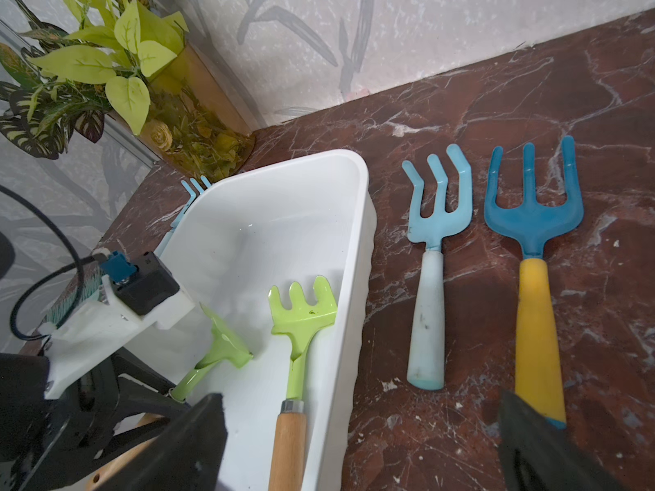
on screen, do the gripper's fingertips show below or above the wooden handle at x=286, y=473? Above.
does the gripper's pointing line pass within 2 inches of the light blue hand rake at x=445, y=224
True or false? False.
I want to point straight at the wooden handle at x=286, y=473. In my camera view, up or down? Down.
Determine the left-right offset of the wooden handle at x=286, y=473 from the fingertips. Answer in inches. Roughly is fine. Left by 2 inches.
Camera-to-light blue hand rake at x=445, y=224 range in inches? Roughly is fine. Approx. 10 inches.
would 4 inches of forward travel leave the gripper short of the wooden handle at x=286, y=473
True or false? False.
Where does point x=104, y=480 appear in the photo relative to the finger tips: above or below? Below.
